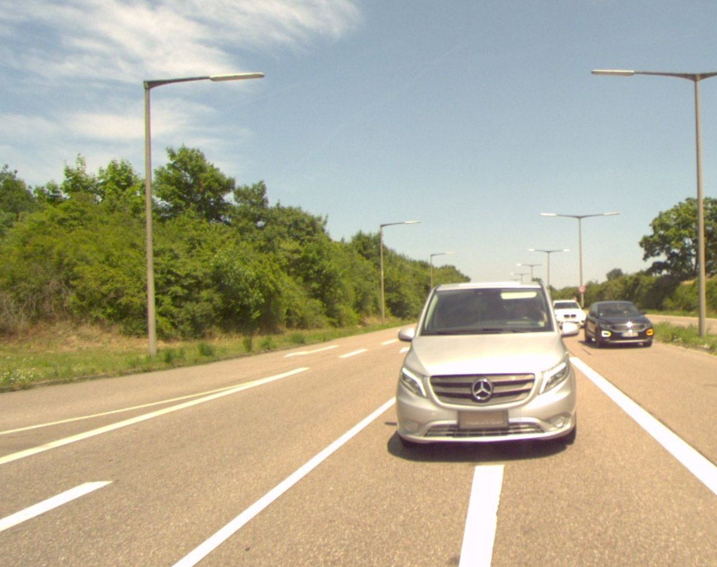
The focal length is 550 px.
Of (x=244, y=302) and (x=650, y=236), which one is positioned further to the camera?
(x=650, y=236)

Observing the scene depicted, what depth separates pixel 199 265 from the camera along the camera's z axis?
94.0 ft

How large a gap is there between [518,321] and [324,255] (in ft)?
109

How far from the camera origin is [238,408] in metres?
10.6

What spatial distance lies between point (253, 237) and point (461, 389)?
28713mm

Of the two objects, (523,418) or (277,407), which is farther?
(277,407)

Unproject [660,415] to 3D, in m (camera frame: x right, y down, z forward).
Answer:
(4.27, 1.88, 6.86)

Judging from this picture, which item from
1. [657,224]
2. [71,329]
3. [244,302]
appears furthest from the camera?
[657,224]

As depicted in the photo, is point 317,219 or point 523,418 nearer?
point 523,418

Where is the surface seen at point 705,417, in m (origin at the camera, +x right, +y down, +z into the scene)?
(4.78, 1.86, 6.52)

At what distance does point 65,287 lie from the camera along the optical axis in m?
25.5

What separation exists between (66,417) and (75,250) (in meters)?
15.9

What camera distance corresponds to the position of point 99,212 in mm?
29613

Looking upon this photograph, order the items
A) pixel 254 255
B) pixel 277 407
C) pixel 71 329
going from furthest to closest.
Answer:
pixel 254 255 → pixel 71 329 → pixel 277 407

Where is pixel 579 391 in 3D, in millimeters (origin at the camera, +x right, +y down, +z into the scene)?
(4029, 1983, 9258)

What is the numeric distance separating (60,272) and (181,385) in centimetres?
1393

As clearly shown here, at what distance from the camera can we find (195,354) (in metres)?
22.0

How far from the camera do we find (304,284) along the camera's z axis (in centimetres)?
3587

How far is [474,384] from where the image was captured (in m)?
5.03

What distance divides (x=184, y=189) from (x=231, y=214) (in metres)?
2.85

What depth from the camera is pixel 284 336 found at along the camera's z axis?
30554 millimetres

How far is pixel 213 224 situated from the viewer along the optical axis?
107ft

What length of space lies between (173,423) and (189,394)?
352 centimetres
